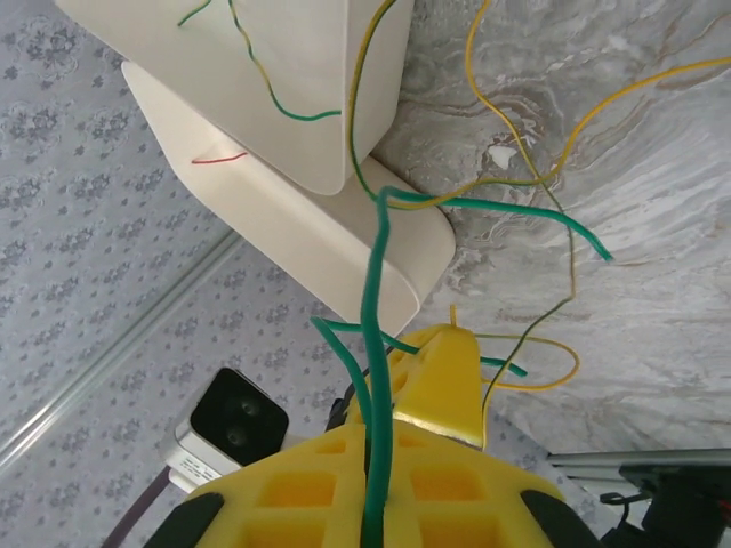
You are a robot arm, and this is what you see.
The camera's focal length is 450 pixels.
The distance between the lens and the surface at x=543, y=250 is 344 mm.
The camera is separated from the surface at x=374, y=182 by 378 mm.
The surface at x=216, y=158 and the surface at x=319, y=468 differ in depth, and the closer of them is the surface at x=319, y=468.
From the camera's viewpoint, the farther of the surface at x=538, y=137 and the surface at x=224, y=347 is the surface at x=224, y=347.
